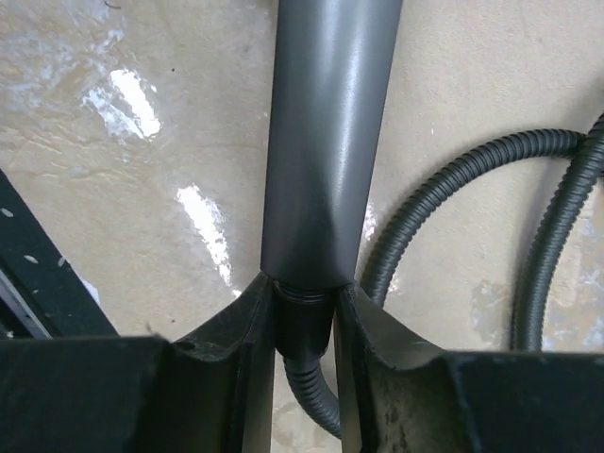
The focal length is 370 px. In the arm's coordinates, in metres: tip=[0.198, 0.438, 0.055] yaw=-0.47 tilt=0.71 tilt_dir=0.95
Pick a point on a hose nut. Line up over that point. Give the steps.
Hose nut: at (302, 315)
Spot straight below the gripper: (306, 276)
Offset right in the image ≈ -0.004 m
Offset up in the image ≈ -0.007 m
Image right, in the arm's axes = (cos(yaw), sin(yaw)) = (cos(-0.47), sin(-0.47)) = (0.892, -0.453)
Image up, in the arm's axes = (-sin(yaw), cos(yaw)) = (0.453, 0.892)
Move = offset right × image right + offset up × image up = -0.004 × (0.892, -0.453) + (-0.007) × (0.453, 0.892) = (-0.007, -0.004) m
New position = tip + move = (0.198, 0.438) + (-0.007, -0.004) = (0.191, 0.434) m
Distance to move = √((-0.007)² + (-0.004)²) = 0.008 m
Lined up already (within 0.02 m)? 0.008 < 0.02, so yes
